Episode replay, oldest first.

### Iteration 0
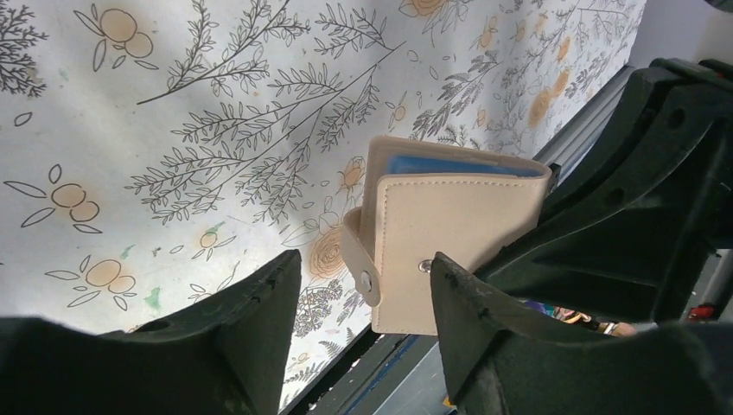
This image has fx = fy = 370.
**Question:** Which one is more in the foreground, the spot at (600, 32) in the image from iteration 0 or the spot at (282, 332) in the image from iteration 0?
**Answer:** spot at (282, 332) in the image from iteration 0

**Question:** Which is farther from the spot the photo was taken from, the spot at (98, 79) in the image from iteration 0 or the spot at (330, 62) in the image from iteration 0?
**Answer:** spot at (330, 62) in the image from iteration 0


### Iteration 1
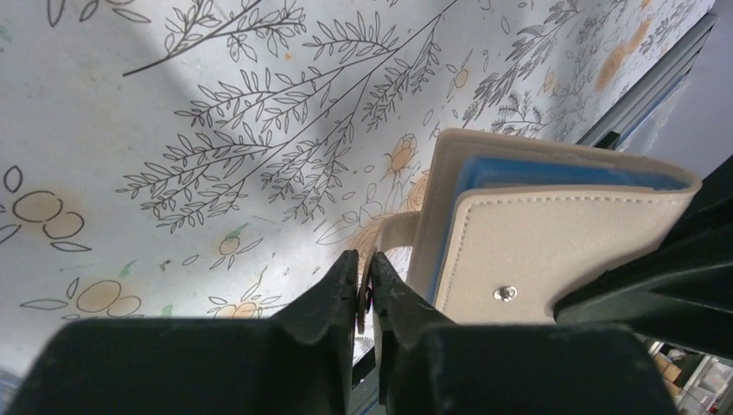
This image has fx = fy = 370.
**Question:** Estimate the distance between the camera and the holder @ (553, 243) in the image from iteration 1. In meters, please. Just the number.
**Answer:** 0.122

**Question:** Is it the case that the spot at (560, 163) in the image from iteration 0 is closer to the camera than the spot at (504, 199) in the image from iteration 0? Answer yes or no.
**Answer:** no

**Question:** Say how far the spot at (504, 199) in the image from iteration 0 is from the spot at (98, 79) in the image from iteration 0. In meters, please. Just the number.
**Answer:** 0.157

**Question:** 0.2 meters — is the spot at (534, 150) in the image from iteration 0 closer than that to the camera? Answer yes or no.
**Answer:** no

